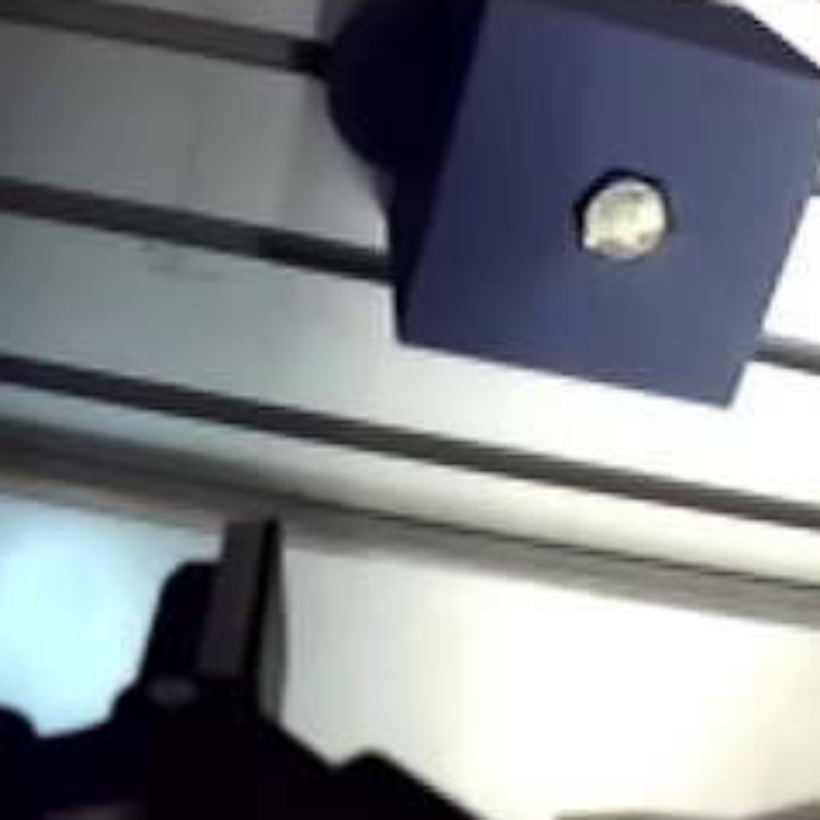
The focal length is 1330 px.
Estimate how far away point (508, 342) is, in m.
0.268
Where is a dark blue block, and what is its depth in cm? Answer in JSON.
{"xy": [539, 80], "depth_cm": 24.2}
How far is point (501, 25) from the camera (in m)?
0.238
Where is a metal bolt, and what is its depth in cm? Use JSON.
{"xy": [621, 218], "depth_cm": 25.4}
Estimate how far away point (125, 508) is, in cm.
35.7
